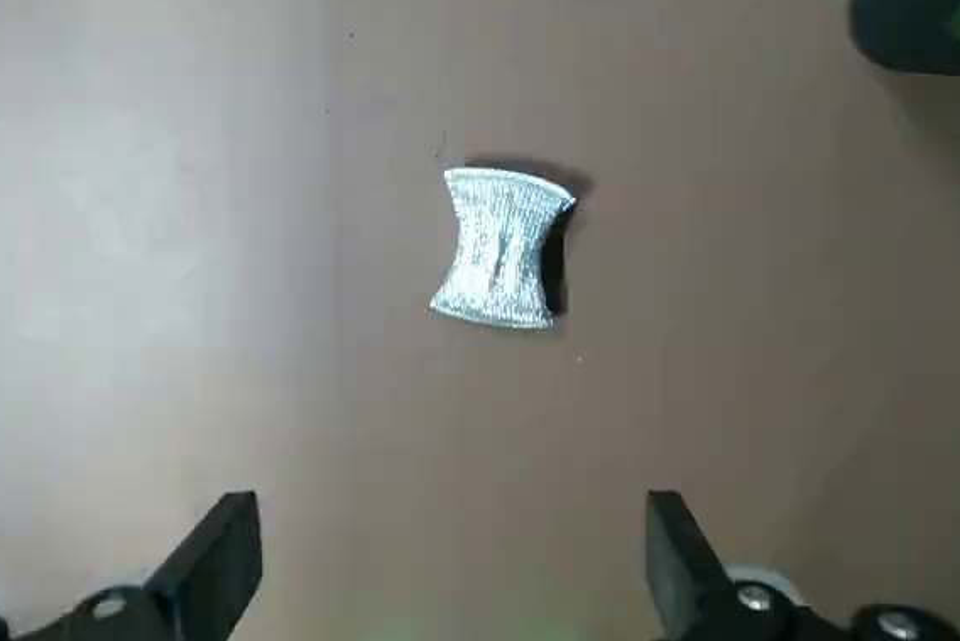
[request] Could you estimate how far the silver sponge cloth seen at column 504, row 207 is from the fingertips of the gripper?
[1] 0.328 metres
[2] 0.695 metres
[3] 1.473 metres
[reply] 1
